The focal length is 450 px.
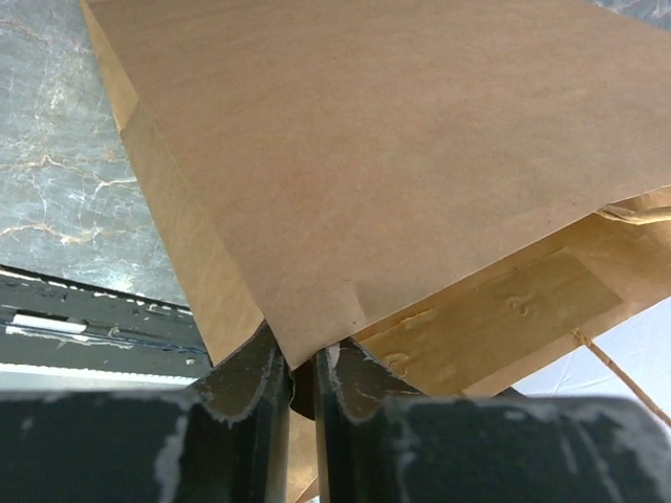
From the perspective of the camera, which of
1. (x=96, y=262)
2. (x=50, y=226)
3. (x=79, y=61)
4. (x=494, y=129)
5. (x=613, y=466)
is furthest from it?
(x=96, y=262)

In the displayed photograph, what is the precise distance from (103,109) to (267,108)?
21.8 centimetres

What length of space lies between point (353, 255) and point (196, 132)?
83 mm

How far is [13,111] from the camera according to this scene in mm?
304

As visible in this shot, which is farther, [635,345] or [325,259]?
[635,345]

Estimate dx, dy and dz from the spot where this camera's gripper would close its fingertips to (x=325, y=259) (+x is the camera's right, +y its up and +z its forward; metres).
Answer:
(0.008, 0.017, -0.014)

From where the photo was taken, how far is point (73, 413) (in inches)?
1.23

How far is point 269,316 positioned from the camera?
120 millimetres

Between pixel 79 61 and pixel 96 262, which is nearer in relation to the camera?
pixel 79 61

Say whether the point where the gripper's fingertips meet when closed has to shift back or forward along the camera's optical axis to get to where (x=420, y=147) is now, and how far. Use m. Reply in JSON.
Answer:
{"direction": "forward", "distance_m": 0.025}

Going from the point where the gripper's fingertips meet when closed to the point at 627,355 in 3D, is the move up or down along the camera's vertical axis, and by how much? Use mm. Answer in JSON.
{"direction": "down", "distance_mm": 135}

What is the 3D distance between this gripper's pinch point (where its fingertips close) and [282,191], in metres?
0.040

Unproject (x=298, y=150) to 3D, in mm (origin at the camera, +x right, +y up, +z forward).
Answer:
(-14, 38, 168)

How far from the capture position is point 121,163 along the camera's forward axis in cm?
37.0

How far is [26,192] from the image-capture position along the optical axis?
1.130 feet

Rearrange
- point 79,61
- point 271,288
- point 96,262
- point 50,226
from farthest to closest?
point 96,262
point 50,226
point 79,61
point 271,288

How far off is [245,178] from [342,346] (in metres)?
0.078

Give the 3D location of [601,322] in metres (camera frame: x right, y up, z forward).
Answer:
(0.142, -0.038, 0.250)

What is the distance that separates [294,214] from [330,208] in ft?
0.041

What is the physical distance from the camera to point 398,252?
140mm

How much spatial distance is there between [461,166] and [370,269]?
0.203 feet

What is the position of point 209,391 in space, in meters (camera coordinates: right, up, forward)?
(-0.021, -0.024, 0.075)

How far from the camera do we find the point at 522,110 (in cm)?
19.5

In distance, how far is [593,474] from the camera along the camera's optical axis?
0.031 m

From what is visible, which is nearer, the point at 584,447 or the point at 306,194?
the point at 584,447

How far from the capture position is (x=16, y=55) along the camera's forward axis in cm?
28.4

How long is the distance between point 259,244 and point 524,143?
0.113m
